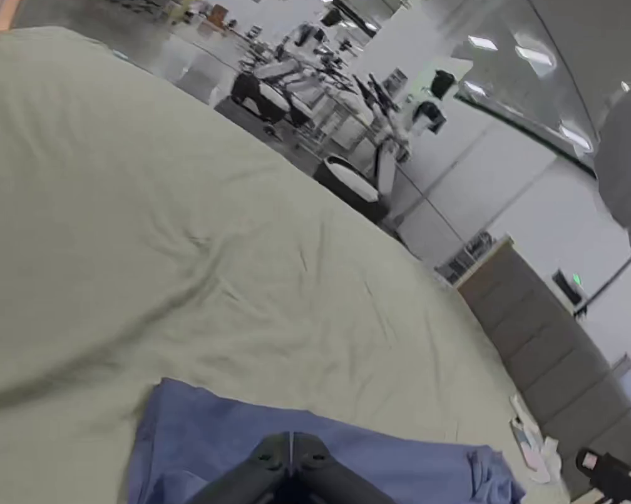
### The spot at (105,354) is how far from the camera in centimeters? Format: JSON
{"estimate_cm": 25.2}

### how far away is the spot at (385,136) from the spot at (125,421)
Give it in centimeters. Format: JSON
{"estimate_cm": 302.2}

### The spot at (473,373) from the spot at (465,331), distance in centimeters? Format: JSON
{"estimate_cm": 30.1}

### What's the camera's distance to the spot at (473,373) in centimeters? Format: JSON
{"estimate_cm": 93.1}

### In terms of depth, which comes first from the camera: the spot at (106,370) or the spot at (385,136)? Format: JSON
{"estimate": "spot at (106,370)"}

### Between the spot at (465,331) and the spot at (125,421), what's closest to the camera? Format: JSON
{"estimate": "spot at (125,421)"}

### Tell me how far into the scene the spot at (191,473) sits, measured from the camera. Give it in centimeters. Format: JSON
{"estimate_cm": 22.3}

